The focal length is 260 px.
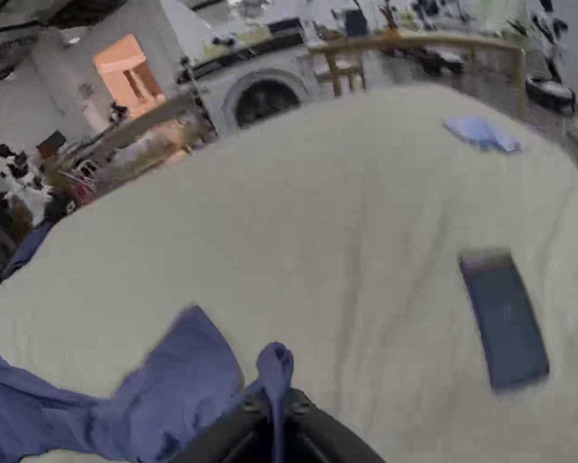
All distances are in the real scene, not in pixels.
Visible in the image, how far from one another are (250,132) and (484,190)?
68.5 centimetres

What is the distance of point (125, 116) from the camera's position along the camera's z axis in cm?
294.5

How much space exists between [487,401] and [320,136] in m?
0.620

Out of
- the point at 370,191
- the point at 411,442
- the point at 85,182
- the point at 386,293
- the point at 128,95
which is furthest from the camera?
the point at 128,95

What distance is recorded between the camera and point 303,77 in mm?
1240

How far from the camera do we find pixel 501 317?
21.4 cm

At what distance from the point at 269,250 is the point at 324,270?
93 millimetres

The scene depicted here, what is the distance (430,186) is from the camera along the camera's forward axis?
39.2 centimetres

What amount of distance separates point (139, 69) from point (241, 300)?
688.0cm

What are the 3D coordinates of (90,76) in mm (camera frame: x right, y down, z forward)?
(-4387, -3824, 4258)

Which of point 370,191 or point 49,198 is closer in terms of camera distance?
point 370,191

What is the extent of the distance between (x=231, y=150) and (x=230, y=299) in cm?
53.0

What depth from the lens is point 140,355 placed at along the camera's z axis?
295 mm

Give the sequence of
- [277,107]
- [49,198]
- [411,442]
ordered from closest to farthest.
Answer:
[411,442]
[277,107]
[49,198]

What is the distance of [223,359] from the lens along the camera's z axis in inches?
10.30

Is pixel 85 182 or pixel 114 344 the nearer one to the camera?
pixel 114 344

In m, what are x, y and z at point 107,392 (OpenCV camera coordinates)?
(-0.255, 0.215, 0.257)

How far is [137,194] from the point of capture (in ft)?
2.426

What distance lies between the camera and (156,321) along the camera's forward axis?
1.096 feet

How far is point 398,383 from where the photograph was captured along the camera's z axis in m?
0.205

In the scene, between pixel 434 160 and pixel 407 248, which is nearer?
pixel 407 248

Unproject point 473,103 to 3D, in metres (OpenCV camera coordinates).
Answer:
(0.584, -0.435, 0.653)

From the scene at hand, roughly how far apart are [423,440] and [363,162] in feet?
1.497
